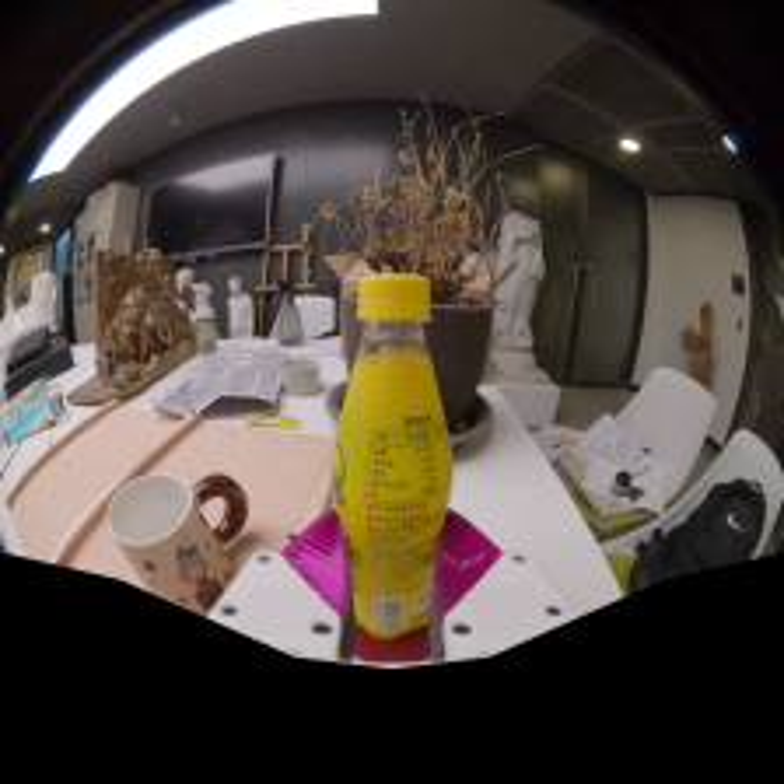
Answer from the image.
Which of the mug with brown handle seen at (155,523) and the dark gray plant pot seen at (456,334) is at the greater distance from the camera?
I think the dark gray plant pot.
